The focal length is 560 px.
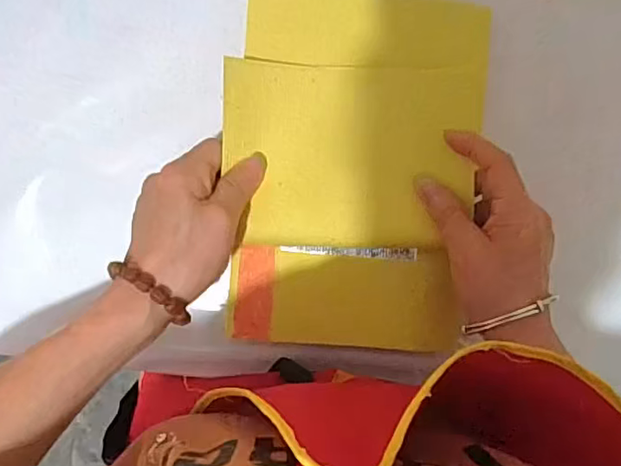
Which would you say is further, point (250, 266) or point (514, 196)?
point (250, 266)

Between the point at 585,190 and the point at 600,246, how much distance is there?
0.04 meters

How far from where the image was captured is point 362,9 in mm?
365

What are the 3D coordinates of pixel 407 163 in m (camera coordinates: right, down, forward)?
(0.061, -0.043, 0.353)

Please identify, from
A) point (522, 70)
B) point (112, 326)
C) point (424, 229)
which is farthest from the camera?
point (522, 70)

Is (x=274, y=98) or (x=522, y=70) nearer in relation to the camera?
(x=274, y=98)

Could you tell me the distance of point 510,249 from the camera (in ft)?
1.02

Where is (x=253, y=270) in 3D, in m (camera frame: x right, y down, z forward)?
(-0.037, 0.025, 0.372)

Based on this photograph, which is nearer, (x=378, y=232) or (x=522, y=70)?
(x=378, y=232)

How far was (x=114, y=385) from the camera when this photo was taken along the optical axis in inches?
22.51

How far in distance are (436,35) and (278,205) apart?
146mm

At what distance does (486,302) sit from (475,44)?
6.48 inches

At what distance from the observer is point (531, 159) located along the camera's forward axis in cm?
41.1

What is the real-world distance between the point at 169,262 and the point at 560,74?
0.30 metres

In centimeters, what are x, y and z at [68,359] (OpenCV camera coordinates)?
(-12.0, 6.3, 28.5)

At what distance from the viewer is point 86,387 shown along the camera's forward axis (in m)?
0.29

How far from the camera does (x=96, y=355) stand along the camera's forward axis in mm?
288

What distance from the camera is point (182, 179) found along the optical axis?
1.039 ft

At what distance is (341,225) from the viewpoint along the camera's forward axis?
1.171 ft

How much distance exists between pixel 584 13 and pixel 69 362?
0.40 meters

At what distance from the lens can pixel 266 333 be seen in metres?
0.37

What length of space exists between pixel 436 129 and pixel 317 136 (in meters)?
0.07

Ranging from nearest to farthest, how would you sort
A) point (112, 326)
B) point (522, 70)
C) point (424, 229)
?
1. point (112, 326)
2. point (424, 229)
3. point (522, 70)
